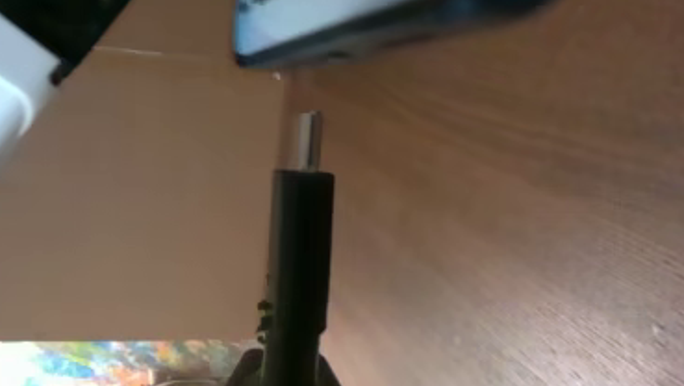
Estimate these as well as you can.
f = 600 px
Q1. Which is nearer to us in this shot, pixel column 65, row 23 or pixel column 36, row 223?
A1. pixel column 65, row 23

Q2. Which is nearer to us in this shot, pixel column 683, row 8 or pixel column 232, row 119?
A2. pixel column 683, row 8

Q3. Which is nearer to us in this shot, pixel column 215, row 340 or pixel column 575, row 184?
A3. pixel column 575, row 184

Q4. how far pixel column 364, row 108 from pixel column 215, row 340
Use inches. Number only.
A4. 18.4

Q5. What is the distance between the camera and pixel column 364, row 108 (inches)? Number only.
A5. 22.0

